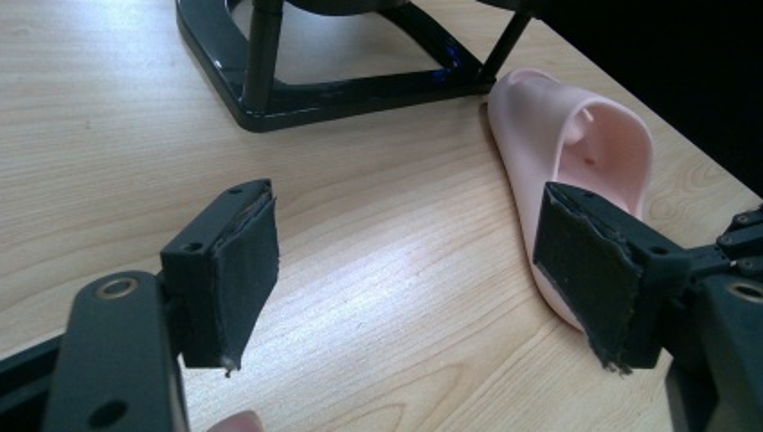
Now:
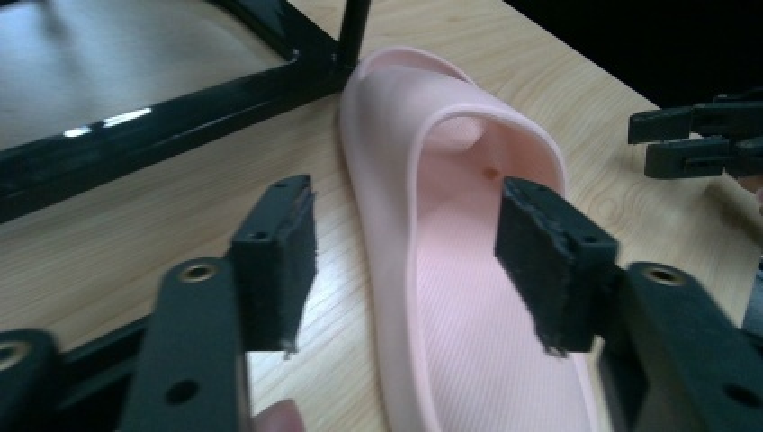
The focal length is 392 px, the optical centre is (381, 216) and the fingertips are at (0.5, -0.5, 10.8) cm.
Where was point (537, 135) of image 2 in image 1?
[639, 128]
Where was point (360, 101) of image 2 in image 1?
[512, 96]
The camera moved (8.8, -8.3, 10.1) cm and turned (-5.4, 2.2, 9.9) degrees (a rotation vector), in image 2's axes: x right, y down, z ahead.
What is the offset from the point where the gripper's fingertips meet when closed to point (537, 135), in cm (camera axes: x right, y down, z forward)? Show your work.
Match in image 1: (639, 128)
Lens distortion: small
Corrected for the turn = (639, 128) rotated by (5.4, -2.2, -9.9) degrees = (603, 48)
Shift in y = 48 - 135 = -87 px
Pixels from centre = 48 - 216 = -168 px
Depth = (focal length * move down - pixels from centre * move ahead) / shift = (392 * (-8.3) - (-168) * 10.1) / (-87) = (-3253.6 - (-1696.8)) / (-87) = -1556.8 / (-87) = 17.9 cm
Right of the camera = (x - centre x) * depth / focal length = (537 - 381) * 17.9 / 392 = 7.1 cm
Down from the camera = (y - centre y) * depth / focal length = (135 - 216) * 17.9 / 392 = -3.7 cm
Offset = (right, down, depth) - fingertips = (7.1, -3.7, 17.9) - (0.5, -0.5, 10.8) = (6.6, -3.2, 7.1) cm
If I closed now, would that point be between the fingertips? no
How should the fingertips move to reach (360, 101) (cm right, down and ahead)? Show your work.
Match in image 1: (512, 96)
Lens distortion: small
Corrected for the turn = (512, 96) rotated by (5.4, -2.2, -9.9) degrees = (474, 36)
Shift in x = 474 - 360 = 114 px
Pixels from centre = 474 - 381 = 93 px
Depth = (focal length * move right - pixels from centre * move ahead) / shift = (392 * 8.8 - 93 * 10.1) / 114 = (3449.6 - 939.3) / 114 = 2510.3 / 114 = 22.0 cm
Right of the camera = (x - centre x) * depth / focal length = (360 - 381) * 22.0 / 392 = -1.2 cm
Down from the camera = (y - centre y) * depth / focal length = (101 - 216) * 22.0 / 392 = -6.5 cm
Offset = (right, down, depth) - fingertips = (-1.2, -6.5, 22.0) - (0.5, -0.5, 10.8) = (-1.7, -6.0, 11.2) cm
If I closed now, would that point be between the fingertips? no
